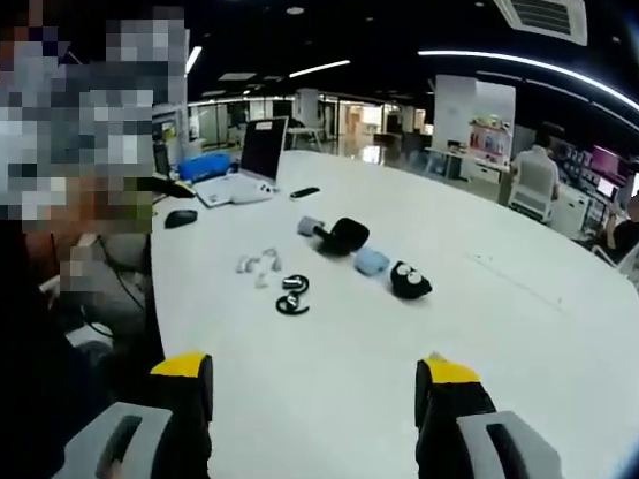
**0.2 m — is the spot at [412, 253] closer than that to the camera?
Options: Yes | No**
No

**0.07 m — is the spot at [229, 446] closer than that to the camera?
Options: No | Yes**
No

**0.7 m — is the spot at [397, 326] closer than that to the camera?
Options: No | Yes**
Yes

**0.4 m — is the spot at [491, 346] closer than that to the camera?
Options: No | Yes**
Yes

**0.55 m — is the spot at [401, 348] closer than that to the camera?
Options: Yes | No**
Yes

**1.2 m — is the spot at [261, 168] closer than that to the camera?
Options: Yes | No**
Yes

